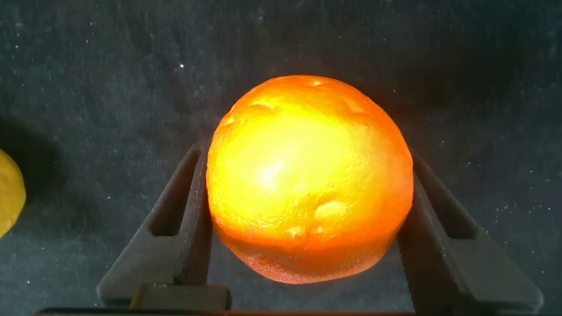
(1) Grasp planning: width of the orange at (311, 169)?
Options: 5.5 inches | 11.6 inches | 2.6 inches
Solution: 2.6 inches
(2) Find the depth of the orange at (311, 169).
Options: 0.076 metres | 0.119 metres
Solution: 0.076 metres
